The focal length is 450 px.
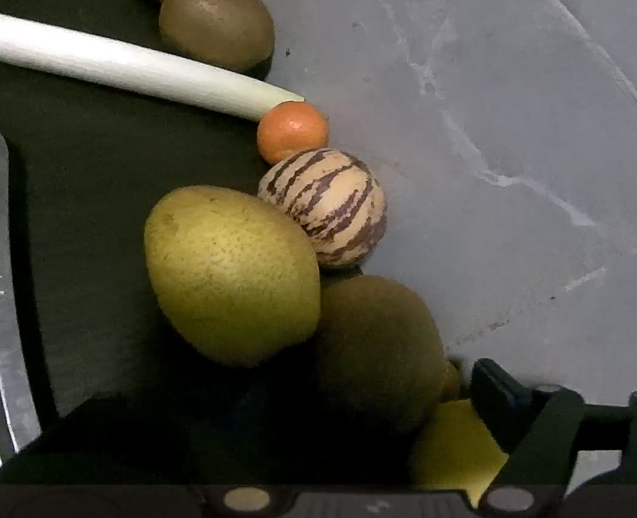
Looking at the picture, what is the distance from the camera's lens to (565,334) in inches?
5.29

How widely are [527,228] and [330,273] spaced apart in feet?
0.29

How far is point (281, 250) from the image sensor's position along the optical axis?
134 millimetres

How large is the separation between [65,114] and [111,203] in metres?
0.05

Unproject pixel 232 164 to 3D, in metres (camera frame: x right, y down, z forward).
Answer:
(-0.041, -0.043, 0.203)

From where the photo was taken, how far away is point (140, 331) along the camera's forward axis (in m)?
0.15

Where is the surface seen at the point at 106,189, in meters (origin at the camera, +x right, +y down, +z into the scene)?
(-0.089, -0.028, 0.170)

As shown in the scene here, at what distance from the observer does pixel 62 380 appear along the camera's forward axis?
133 millimetres

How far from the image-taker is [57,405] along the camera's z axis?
0.421 ft

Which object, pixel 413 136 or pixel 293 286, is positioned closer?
pixel 293 286

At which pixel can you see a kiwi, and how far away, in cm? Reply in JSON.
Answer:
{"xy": [217, 20], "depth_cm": 18.8}

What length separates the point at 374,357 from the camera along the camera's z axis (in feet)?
0.45

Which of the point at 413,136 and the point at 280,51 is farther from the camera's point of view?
the point at 280,51

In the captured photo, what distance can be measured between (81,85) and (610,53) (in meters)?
0.22

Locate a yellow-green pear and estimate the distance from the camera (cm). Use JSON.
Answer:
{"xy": [232, 274], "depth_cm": 12.5}

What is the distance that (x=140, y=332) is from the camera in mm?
153

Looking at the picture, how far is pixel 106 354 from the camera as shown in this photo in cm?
14.4

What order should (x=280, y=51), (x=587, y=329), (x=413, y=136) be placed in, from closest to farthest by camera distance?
(x=587, y=329)
(x=413, y=136)
(x=280, y=51)

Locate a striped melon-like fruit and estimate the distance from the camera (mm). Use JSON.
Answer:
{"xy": [327, 205], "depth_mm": 158}

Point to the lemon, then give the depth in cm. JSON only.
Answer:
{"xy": [453, 446], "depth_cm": 13.5}

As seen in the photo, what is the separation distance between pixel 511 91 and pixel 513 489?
4.64 inches

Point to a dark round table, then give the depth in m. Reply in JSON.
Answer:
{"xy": [89, 179], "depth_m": 0.168}

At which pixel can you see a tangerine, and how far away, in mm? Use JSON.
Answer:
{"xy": [292, 132], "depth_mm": 186}
